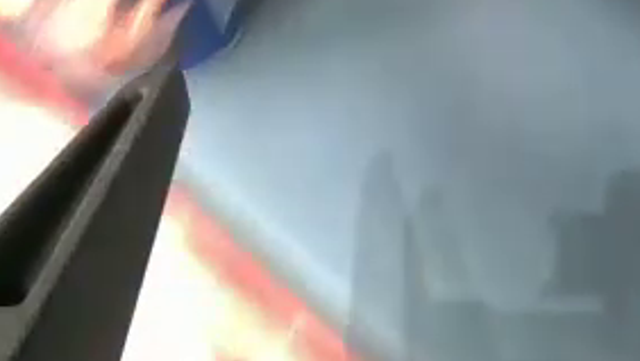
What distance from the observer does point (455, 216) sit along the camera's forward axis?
0.699ft

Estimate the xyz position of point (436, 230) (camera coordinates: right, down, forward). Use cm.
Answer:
(3.4, 1.4, 21.2)

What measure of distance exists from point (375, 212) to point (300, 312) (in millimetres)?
34

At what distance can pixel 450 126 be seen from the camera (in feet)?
0.73

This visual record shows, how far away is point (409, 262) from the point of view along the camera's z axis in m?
0.21

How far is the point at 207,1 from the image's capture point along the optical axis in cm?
22.0

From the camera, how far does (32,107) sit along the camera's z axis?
25.7 centimetres

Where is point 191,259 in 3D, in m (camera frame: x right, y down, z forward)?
(-0.036, 0.022, 0.222)

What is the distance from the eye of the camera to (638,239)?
0.673 feet

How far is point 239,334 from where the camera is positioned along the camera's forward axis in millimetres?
220

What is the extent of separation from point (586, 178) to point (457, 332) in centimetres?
5.9

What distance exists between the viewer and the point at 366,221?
0.22 meters

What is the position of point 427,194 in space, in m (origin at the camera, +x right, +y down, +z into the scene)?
(0.032, 0.004, 0.216)

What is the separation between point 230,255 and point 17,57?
101mm

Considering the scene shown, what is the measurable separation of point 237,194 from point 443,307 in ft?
0.22

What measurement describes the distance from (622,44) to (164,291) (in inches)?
6.34

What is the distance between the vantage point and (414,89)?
0.748 ft
